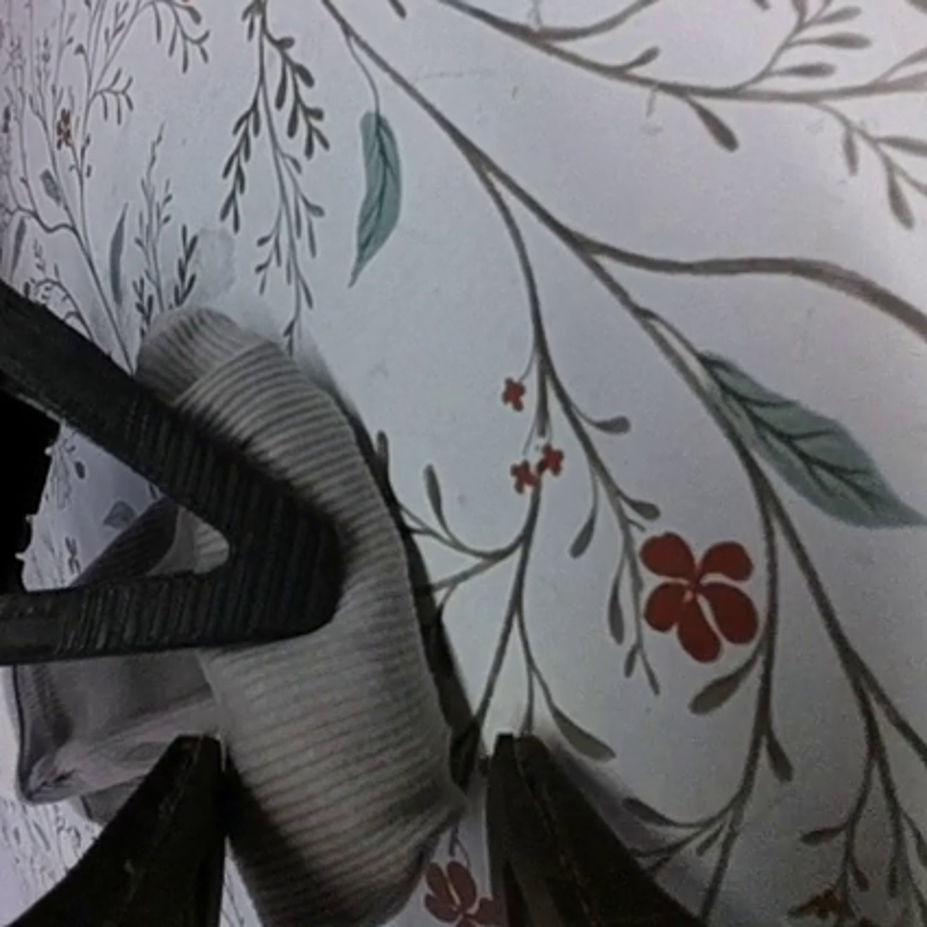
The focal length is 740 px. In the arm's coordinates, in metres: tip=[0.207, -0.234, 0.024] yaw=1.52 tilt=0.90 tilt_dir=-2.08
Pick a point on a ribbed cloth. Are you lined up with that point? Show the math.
Ribbed cloth: at (332, 729)
Spot straight below the gripper: (356, 769)
Gap right in the image ≈ -0.004 m
Gap up in the image ≈ 0.005 m
Image right, in the arm's axes = (cos(yaw), sin(yaw)) = (cos(1.52), sin(1.52)) = (0.051, 0.999)
Image up, in the arm's axes = (-sin(yaw), cos(yaw)) = (-0.999, 0.051)
Move = gap right × image right + gap up × image up = -0.004 × (0.051, 0.999) + 0.005 × (-0.999, 0.051) = (-0.005, -0.004) m
New position = tip + move = (0.207, -0.234) + (-0.005, -0.004) = (0.202, -0.238) m
Length of the move = √((-0.005)² + (-0.004)²) = 0.006 m
Lined up (within 0.02 m)? 0.006 < 0.02, so yes
